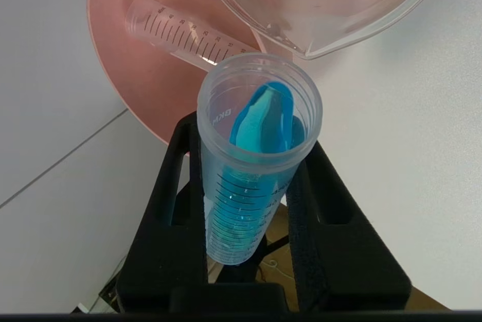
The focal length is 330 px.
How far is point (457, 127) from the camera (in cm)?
20.9
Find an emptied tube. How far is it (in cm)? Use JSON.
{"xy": [184, 38], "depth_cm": 23.0}
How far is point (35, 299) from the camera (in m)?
0.495
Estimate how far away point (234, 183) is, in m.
0.098
